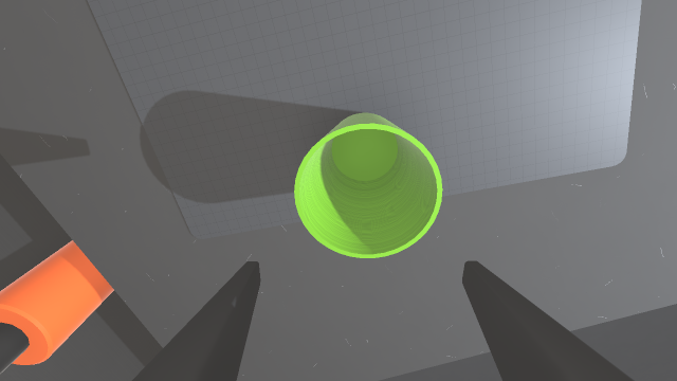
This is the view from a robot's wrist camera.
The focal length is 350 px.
[request] How far does the camera sit from the cup seen at (368, 188), in cm? No need to be exact. Digits only.
[reply] 29
[request] How far does the camera sit from pixel (657, 114), in cm? No need to be exact. Digits only.
[reply] 28
[request] How far does the camera sit from pixel (253, 340), in cm? No need to be exact. Digits only.
[reply] 40
[request] How far does the camera sit from pixel (318, 323), in cm? No need to be exact. Digits only.
[reply] 38
